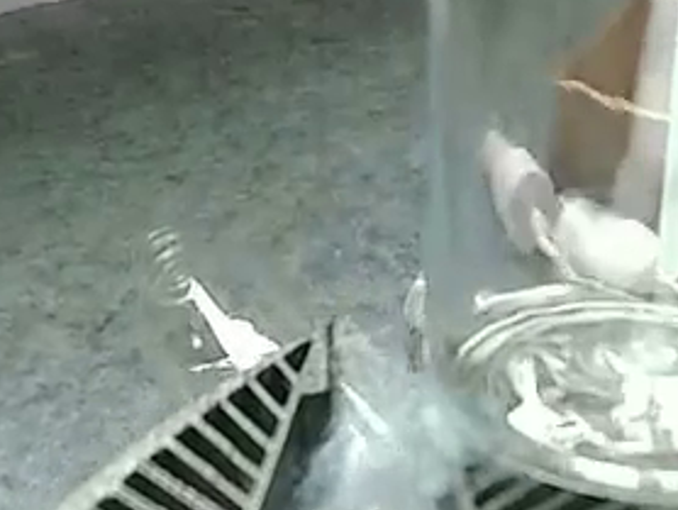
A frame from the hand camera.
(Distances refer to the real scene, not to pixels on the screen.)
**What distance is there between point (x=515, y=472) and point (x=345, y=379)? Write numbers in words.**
Three centimetres.

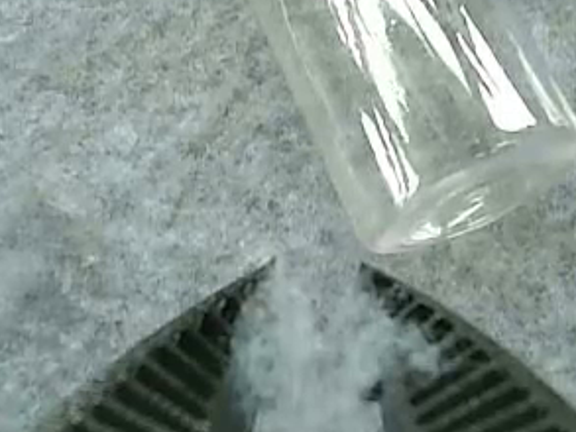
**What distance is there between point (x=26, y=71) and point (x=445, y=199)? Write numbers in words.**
Nine centimetres.

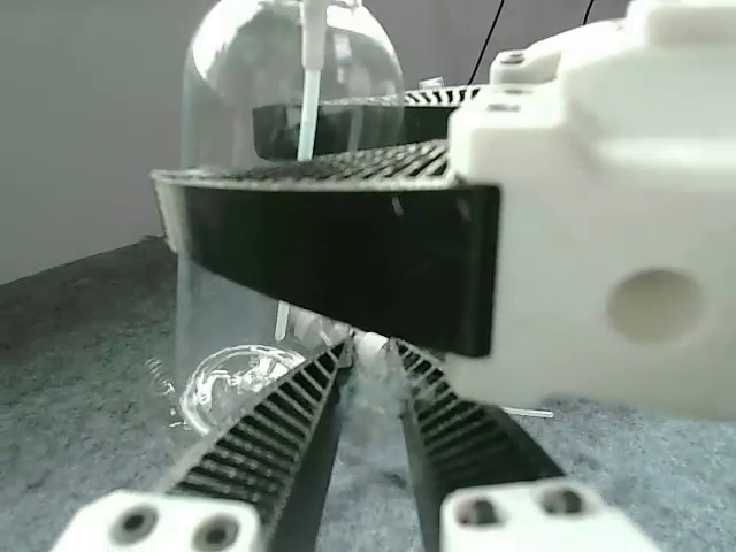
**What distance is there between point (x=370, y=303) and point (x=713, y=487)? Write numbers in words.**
Twenty-seven centimetres.

